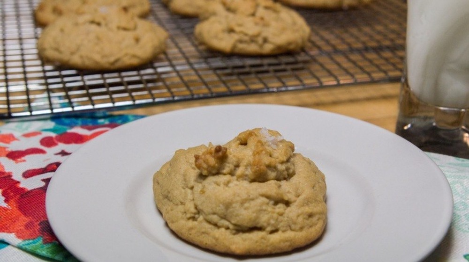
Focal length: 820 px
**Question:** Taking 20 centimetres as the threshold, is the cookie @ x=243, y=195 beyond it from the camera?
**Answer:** Yes

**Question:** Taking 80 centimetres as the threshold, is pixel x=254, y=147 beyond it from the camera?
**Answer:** No

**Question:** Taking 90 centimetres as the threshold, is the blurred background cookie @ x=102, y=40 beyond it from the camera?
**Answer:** No

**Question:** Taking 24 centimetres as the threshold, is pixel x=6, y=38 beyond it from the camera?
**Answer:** Yes

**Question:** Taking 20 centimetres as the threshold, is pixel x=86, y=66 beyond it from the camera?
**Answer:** Yes

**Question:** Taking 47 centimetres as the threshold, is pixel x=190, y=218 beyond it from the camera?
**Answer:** No

